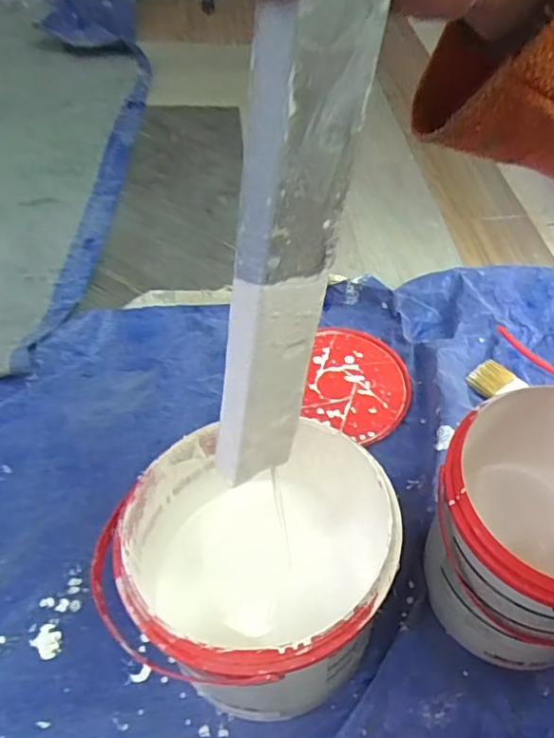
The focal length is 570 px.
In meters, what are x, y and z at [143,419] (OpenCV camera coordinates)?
(-0.134, 0.060, 0.660)

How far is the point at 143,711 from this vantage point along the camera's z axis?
0.473m

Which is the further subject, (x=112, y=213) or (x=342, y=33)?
(x=112, y=213)

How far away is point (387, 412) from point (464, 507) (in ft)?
0.912

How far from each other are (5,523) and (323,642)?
0.399 m

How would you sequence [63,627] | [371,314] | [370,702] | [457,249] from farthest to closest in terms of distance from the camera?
[457,249] > [371,314] > [63,627] > [370,702]

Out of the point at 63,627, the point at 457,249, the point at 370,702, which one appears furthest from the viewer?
the point at 457,249

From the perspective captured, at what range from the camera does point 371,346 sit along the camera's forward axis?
716 millimetres

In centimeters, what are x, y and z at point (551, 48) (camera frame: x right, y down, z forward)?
(10.8, -12.2, 21.1)

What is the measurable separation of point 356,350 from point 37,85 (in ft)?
3.086

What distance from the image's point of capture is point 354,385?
677 millimetres

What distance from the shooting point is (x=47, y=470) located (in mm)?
643

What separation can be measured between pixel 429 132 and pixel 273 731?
45.2 cm

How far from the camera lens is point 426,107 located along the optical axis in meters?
0.251

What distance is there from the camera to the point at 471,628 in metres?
0.437

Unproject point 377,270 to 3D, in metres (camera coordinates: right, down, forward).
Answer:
(0.166, -0.147, 0.864)

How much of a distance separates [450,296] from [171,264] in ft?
1.325

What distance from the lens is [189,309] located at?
31.03 inches

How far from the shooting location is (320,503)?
493 millimetres

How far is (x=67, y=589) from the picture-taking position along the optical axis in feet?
1.765

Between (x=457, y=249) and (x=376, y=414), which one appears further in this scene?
(x=457, y=249)

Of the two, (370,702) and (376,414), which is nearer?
(370,702)

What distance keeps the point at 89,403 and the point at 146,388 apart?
0.214 ft
